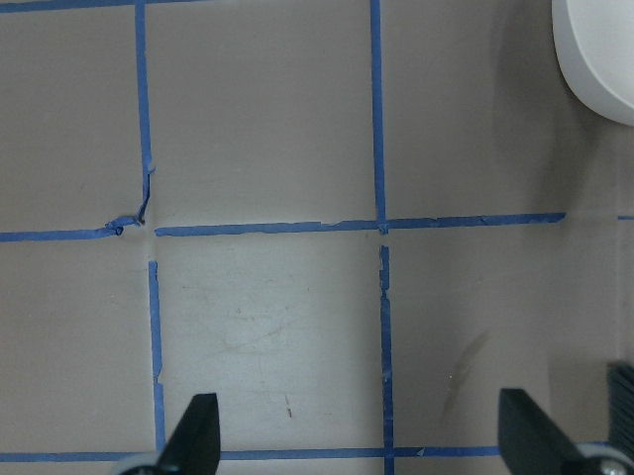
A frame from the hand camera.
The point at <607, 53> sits 0.458 m from the camera.
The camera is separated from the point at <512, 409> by 0.135 m.
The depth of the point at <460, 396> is 0.476 m.
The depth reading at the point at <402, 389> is 0.478 m.
